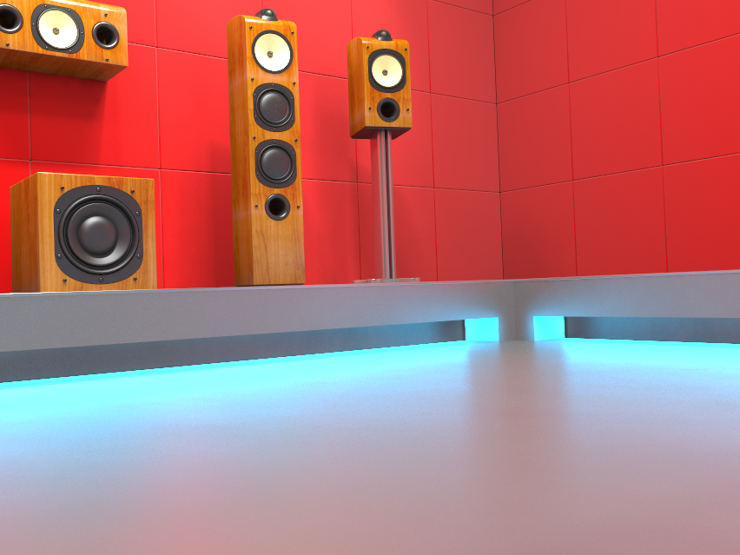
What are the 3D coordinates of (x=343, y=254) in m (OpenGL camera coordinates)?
(-0.13, 0.11, -3.66)

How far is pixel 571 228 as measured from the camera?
3950mm

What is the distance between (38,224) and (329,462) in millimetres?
1573

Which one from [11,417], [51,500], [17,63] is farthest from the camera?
[17,63]

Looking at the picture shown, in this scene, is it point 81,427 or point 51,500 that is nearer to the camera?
point 51,500

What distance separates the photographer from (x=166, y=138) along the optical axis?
3.14 metres

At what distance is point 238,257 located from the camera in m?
2.94

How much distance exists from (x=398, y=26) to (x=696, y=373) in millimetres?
2626

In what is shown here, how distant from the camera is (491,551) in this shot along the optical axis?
67 cm

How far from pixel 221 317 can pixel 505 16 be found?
2737 millimetres

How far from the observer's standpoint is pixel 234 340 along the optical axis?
2.64 meters

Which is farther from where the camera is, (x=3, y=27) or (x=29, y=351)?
(x=3, y=27)

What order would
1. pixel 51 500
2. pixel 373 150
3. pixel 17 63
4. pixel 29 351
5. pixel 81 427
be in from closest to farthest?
pixel 51 500 < pixel 81 427 < pixel 29 351 < pixel 17 63 < pixel 373 150

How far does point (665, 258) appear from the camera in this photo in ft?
11.6

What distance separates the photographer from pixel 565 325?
3253 mm

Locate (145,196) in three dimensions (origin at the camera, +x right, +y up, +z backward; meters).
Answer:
(-0.72, 0.26, -2.44)

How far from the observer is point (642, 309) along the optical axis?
9.00 ft

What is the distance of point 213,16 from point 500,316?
176 cm

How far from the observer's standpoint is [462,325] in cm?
330

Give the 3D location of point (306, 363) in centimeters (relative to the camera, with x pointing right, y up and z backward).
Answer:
(-21, -28, -247)

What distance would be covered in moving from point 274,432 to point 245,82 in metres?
1.86

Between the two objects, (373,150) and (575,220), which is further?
(575,220)

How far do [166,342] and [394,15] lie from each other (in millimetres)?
2240
